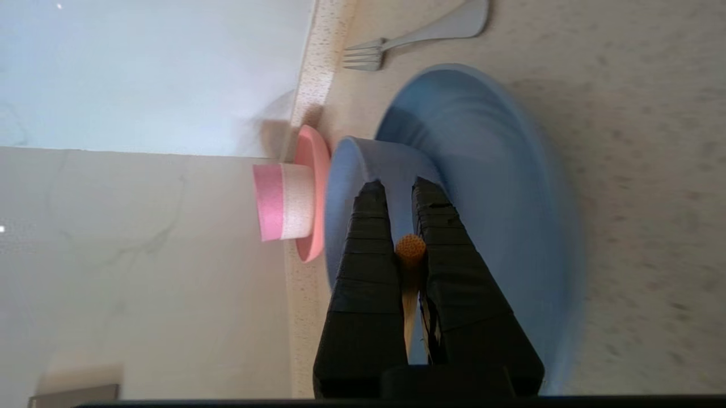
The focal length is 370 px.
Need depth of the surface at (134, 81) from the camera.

489 mm

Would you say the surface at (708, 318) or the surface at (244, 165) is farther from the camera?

the surface at (244, 165)

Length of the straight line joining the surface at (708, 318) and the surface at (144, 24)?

511 mm

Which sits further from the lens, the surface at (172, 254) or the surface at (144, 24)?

the surface at (172, 254)

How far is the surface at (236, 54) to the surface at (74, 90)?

235 mm

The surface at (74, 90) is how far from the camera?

494 mm

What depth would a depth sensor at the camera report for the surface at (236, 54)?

461 mm

